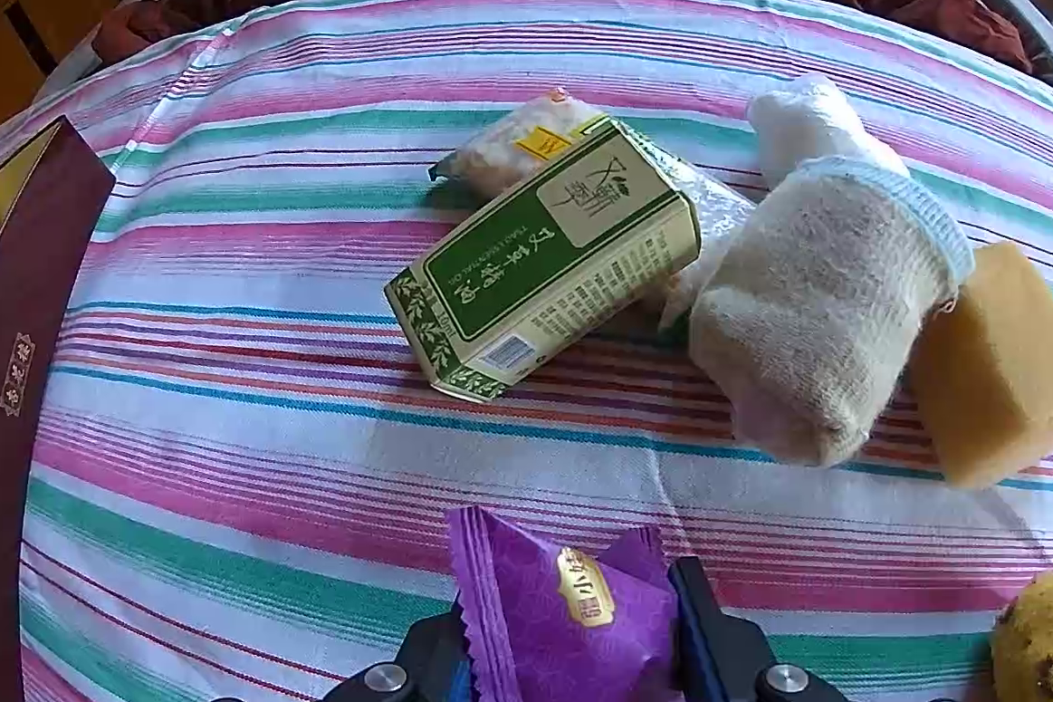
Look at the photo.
In this photo, which way must the small snack packet @ x=514, y=140 travel vertically to reach the green tea box @ x=541, y=271: up or down?
=> down
If the robot picked up the rolled white towel @ x=823, y=298 and carried it to the small snack packet @ x=514, y=140, would that object end up farther from the camera or closer to it than where it started?
=> farther
Left or right: which way does the rolled white towel @ x=823, y=298 travel to reach the tan sponge in this shot?
=> right
To reach the green tea box @ x=541, y=271, does the rolled white towel @ x=823, y=298 need to go left or right, judging by the image?
=> left
Seen from the camera, does the purple snack packet @ x=569, y=644 appear closer or farther than the small snack packet @ x=514, y=140?
=> closer
In this photo, with respect to the rolled white towel @ x=823, y=298, does the purple snack packet @ x=569, y=644 appear left or right?
=> left
can you tell me if the rolled white towel @ x=823, y=298 is down or up from the small snack packet @ x=514, y=140 in the picture?
=> down
